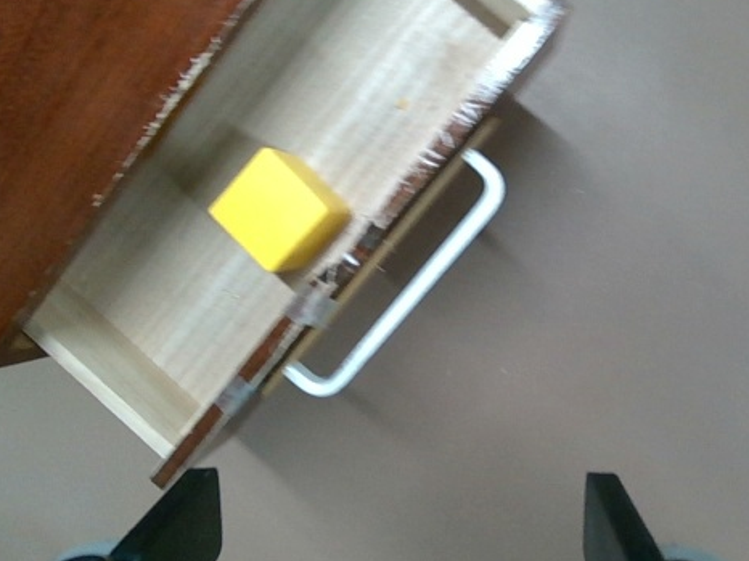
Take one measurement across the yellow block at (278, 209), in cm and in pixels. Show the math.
Actual size ~ 5.8 cm
Edges: (241, 172), (319, 249)
Apparent size = sqrt((319 - 241)**2 + (249 - 172)**2) = 110 px
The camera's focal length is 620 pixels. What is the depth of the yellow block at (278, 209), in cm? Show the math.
Distance = focal length * actual size / apparent size = 620 * 5.8 / 110 = 32.7 cm
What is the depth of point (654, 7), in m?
0.458
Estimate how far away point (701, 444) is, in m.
0.463
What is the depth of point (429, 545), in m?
0.496
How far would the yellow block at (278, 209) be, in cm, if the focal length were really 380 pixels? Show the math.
Distance = focal length * actual size / apparent size = 380 * 5.8 / 110 = 20.0 cm
